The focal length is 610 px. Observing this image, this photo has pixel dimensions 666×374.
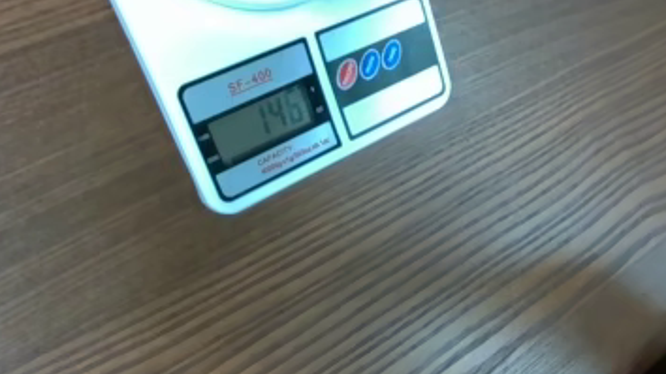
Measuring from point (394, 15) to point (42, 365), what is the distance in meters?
0.229

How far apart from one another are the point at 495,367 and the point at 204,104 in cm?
23.8

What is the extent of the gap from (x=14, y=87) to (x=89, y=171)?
0.144 ft

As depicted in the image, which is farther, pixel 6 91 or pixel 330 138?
pixel 330 138

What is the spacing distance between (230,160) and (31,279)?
3.77 inches

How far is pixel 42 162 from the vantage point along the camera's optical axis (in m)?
0.254

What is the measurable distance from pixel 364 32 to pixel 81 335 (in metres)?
0.190

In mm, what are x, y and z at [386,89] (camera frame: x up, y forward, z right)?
(50, 314, 27)

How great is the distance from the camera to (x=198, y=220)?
284 millimetres

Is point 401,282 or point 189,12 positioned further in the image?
point 401,282

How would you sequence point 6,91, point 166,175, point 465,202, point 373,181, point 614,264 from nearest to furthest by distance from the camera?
point 6,91 → point 166,175 → point 373,181 → point 465,202 → point 614,264

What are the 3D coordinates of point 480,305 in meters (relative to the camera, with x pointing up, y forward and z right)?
(-0.072, 0.365, 0.089)

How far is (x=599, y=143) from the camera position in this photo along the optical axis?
0.416 meters

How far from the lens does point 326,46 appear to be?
0.960ft

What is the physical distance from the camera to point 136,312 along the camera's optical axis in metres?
0.271

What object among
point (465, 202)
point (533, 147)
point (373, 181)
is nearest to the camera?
point (373, 181)

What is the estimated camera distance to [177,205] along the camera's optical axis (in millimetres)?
280

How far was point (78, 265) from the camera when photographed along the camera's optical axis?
0.852 ft

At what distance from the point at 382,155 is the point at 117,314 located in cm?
15.6

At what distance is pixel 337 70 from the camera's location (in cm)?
29.7

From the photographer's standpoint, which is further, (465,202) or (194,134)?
(465,202)

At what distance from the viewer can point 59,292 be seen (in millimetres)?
256

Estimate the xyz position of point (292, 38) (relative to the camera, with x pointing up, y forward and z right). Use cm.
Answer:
(6.8, 28.4, -1.8)
